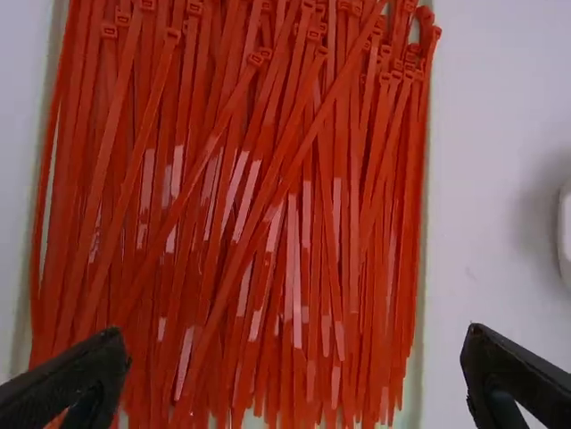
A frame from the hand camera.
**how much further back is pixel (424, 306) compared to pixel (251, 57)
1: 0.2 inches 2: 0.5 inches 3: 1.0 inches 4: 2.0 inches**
4

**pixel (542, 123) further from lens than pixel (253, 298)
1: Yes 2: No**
1

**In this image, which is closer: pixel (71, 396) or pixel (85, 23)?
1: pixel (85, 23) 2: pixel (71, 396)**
2

